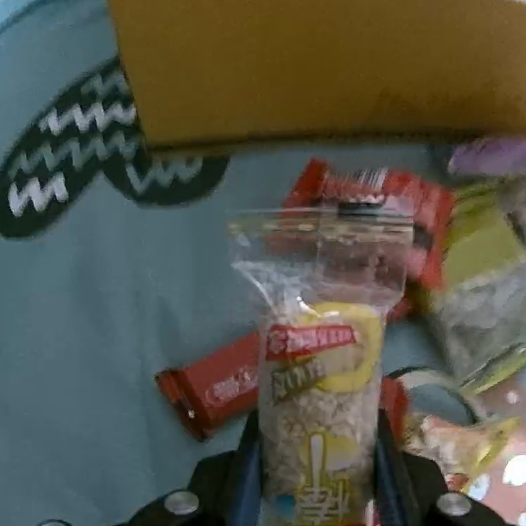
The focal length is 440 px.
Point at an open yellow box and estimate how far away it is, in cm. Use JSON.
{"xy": [373, 66], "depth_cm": 17.1}
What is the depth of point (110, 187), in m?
0.209
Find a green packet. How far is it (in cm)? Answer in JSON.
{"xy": [487, 286], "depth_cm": 20.8}
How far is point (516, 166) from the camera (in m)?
0.194
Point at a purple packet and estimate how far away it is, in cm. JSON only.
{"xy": [508, 151], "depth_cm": 19.4}
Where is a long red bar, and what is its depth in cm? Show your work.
Position in the image: (217, 389)
Edges: (206, 356), (233, 419)
Size in the image = √((233 − 206)² + (419 − 356)²) = 69 px
True size ≈ 2.9 cm
Distance = focal length × true size ÷ size in the image = 440 × 2.9 ÷ 69 = 18.5 cm
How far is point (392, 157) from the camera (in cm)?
23.9
